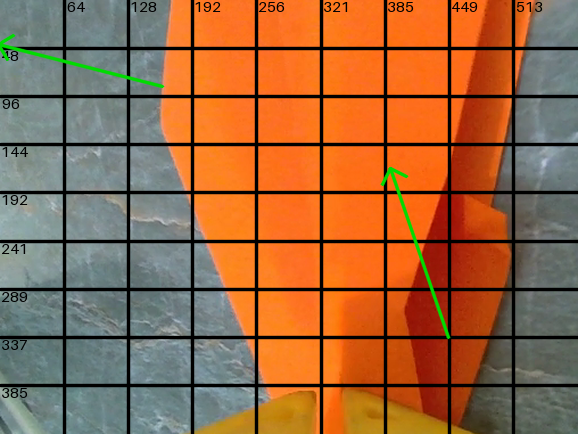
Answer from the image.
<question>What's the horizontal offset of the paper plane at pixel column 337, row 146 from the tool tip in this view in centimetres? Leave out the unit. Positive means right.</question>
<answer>0.1</answer>
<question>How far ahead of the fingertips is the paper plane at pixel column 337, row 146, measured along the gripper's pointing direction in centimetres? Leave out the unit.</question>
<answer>2.4</answer>
